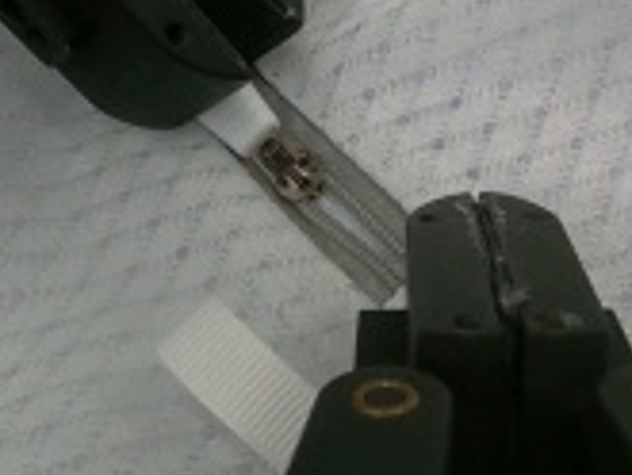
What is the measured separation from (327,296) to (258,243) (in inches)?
0.63

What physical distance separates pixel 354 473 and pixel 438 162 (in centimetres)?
7.0

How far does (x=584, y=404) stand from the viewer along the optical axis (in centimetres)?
6.9

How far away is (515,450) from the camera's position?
7.2 cm

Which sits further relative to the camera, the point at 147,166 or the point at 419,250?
the point at 147,166

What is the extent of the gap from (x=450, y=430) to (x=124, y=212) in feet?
0.273

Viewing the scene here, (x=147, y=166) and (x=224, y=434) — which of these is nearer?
(x=224, y=434)

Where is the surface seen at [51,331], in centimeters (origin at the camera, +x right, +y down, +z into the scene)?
(-3.9, 1.4, 13.1)

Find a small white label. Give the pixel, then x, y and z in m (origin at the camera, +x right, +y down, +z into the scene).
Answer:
[231, 373], at (-0.010, 0.016, 0.101)

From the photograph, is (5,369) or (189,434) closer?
(189,434)

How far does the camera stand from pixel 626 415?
6.2cm

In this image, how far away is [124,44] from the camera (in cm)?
11.1

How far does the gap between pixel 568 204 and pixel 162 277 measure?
6.0 centimetres

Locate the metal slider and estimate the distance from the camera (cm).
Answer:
(293,170), 12.6 cm

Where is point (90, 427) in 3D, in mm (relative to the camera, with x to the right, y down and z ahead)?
(-31, 27, 123)

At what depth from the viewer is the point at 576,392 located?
0.070 meters

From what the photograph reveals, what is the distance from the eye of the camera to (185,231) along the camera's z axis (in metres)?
0.129

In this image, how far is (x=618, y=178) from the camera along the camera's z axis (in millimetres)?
112

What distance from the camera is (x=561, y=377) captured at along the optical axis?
0.070 meters
